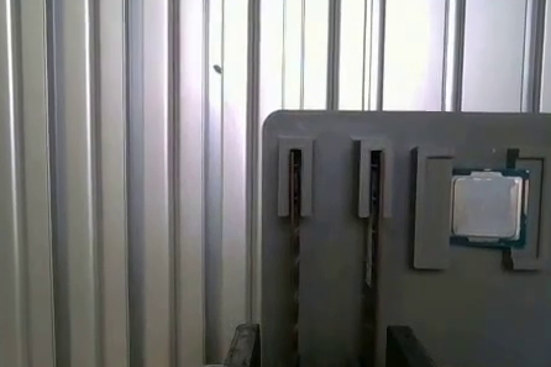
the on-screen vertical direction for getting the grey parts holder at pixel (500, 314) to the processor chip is up
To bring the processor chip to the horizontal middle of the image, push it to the left.
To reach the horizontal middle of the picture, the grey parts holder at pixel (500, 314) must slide left.
